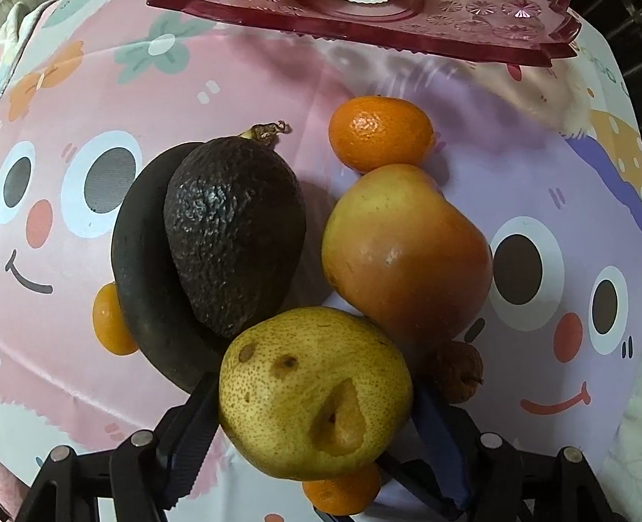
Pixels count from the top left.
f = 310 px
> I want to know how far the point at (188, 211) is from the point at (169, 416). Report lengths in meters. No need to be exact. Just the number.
0.07
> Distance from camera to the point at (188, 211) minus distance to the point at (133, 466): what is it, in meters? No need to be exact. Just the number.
0.04
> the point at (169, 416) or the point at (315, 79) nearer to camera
point at (169, 416)
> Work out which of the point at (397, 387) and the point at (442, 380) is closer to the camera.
point at (397, 387)
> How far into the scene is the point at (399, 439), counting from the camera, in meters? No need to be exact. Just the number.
0.15
